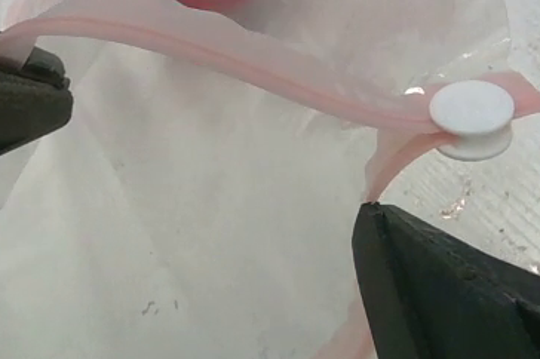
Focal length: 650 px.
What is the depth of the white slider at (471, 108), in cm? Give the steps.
Actual size ≈ 1.6 cm
Edge pixels: (471, 80), (471, 160)
Size in pixels = 160 - 80 = 80 px
Depth = focal length · actual size / size in pixels = 650 · 1.6 / 80 = 13.0 cm
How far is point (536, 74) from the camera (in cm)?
28.0
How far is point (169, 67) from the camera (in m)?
0.371
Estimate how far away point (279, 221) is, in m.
0.314
